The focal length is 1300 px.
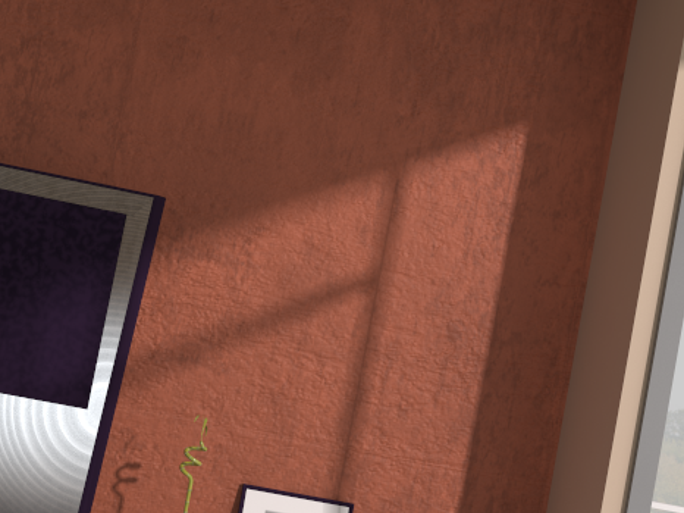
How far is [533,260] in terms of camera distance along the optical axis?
17.9 feet

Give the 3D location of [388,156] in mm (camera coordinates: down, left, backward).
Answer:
(-412, -189, -5387)

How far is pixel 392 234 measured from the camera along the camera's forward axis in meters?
5.37

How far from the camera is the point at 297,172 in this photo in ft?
17.5

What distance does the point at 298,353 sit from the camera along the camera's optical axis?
5.29m

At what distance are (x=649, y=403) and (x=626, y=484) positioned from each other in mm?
312

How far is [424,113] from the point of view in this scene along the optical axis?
5.42 meters

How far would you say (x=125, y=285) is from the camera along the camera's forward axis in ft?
15.7

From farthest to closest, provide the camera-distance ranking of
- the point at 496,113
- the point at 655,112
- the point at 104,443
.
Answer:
the point at 496,113 > the point at 655,112 > the point at 104,443

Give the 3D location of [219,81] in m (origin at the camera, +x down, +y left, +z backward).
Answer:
(-0.71, 0.50, -5.29)

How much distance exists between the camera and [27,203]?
4.74 meters

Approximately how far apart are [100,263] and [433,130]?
60.4 inches

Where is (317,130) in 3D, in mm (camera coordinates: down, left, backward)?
(-518, 101, -5345)

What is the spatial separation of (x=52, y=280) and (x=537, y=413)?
6.83ft

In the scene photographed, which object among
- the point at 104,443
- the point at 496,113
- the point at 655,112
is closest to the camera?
the point at 104,443

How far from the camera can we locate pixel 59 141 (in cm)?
517

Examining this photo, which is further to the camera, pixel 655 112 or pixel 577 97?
pixel 577 97

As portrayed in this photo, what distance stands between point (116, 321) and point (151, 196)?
0.49 metres

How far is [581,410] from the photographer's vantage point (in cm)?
526

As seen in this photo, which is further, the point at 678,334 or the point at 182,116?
the point at 182,116

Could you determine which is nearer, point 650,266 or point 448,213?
point 650,266

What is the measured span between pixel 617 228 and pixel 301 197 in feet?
4.19

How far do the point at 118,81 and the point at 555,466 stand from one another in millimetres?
2388
